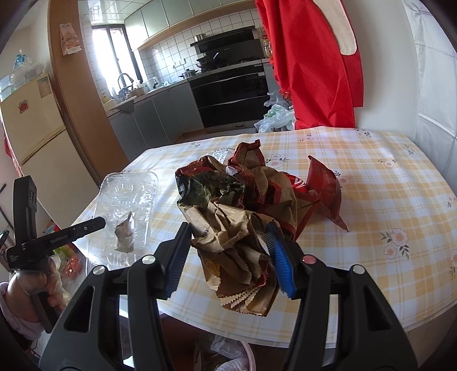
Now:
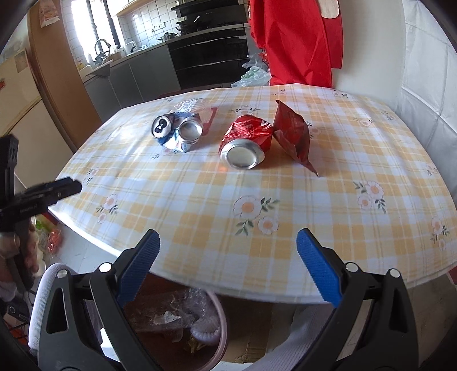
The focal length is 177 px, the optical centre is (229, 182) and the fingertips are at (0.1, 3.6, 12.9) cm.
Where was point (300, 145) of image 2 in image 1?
[333, 203]
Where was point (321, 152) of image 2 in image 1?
[350, 205]
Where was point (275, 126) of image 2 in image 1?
[308, 185]
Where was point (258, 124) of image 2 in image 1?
[292, 183]
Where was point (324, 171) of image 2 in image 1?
[354, 225]
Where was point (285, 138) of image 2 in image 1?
[319, 198]
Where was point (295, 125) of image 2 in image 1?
[327, 181]
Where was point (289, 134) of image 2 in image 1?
[323, 193]
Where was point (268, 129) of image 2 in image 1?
[302, 188]
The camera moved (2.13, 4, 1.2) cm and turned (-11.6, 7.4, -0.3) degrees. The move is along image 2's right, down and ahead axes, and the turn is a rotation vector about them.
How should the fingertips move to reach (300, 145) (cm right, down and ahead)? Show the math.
In image 1: (333, 203)
Lens distortion: too large to triangulate
Estimated depth ~ 24.5 cm
Right of the camera ~ 10.7 cm
Down from the camera ~ -5.7 cm
From the fingertips = (right, down, depth) - fingertips = (10.7, -5.7, 24.5) - (0.1, 3.6, 12.9) = (10.6, -9.3, 11.6) cm
Is that point where the fingertips would close? no
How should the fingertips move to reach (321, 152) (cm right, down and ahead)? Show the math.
In image 1: (350, 205)
Lens distortion: too large to triangulate
Estimated depth ~ 28.5 cm
Right of the camera ~ 16.7 cm
Down from the camera ~ -5.6 cm
From the fingertips = (right, down, depth) - fingertips = (16.7, -5.6, 28.5) - (0.1, 3.6, 12.9) = (16.6, -9.2, 15.6) cm
Is that point where the fingertips would close? no
